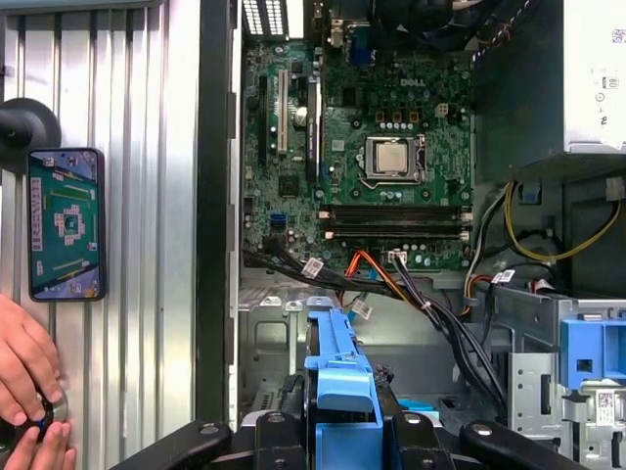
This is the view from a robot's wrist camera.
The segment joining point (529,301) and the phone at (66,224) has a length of 452 millimeters.
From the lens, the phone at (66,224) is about 412 millimeters away.
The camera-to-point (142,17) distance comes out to 428 millimeters.
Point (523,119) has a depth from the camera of 329 millimeters.
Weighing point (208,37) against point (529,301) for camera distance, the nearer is point (208,37).
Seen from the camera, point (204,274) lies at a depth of 252 millimeters.
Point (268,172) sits 410 millimeters from the camera.
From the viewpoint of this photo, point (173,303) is 426 millimeters away.
